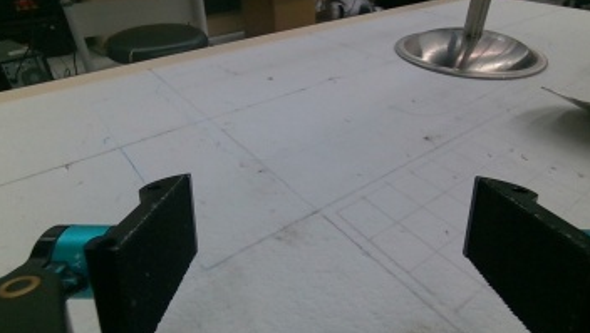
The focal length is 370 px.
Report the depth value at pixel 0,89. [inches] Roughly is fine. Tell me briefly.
Looking through the camera, pixel 0,89 is about 52 in away.
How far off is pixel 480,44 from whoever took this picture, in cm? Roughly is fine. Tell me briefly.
The distance from the camera to pixel 480,44 is 37 cm.
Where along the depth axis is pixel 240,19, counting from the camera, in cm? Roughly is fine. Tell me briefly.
Seen from the camera, pixel 240,19 lies at a depth of 260 cm.
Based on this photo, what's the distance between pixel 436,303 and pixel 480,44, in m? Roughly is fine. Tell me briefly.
Measured in 3D, the distance from pixel 436,303 to pixel 480,44 is 0.32 m.
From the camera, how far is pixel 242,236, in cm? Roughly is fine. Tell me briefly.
In this image, the depth of pixel 242,236 is roughly 17 cm.
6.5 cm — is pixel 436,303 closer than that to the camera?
nope
